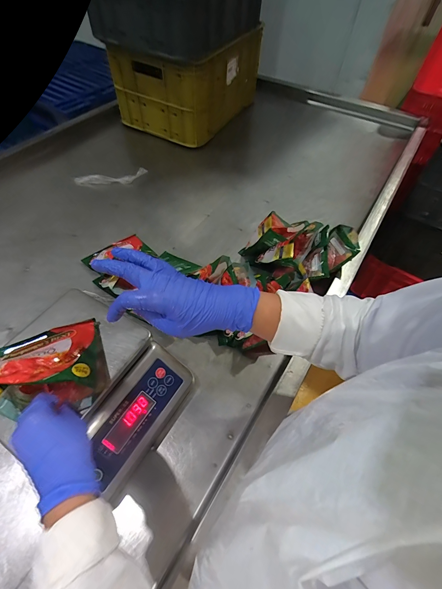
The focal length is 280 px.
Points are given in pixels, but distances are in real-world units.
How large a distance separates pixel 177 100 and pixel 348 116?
0.736 m

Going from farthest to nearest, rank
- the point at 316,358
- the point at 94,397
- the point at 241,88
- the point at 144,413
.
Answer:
the point at 241,88 → the point at 144,413 → the point at 94,397 → the point at 316,358

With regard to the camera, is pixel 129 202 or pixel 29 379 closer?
pixel 29 379

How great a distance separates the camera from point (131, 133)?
110.0 centimetres

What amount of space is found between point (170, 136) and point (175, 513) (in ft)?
3.545

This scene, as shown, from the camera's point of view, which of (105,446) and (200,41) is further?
(200,41)

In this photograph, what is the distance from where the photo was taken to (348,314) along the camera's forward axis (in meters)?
0.329

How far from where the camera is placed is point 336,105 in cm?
117.5

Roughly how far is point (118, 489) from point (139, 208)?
673 millimetres

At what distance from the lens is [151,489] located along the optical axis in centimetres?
41.2

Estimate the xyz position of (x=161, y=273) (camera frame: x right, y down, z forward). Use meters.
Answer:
(-0.067, -0.024, 0.318)

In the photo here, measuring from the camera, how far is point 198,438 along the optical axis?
1.487ft

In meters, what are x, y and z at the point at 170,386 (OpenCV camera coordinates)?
(-0.083, 0.151, 0.464)

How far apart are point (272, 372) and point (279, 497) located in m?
0.357

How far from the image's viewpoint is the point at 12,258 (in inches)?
26.60

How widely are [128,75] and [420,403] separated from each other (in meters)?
1.179

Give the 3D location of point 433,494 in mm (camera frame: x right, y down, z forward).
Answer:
(89, 84, 119)

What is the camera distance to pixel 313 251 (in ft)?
2.043

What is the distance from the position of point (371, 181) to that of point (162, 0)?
74.0 cm

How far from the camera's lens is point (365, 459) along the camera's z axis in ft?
0.483

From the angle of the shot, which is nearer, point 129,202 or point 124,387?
point 124,387

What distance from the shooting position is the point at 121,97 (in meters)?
1.014

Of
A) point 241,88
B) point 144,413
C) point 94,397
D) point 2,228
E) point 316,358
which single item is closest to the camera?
point 316,358
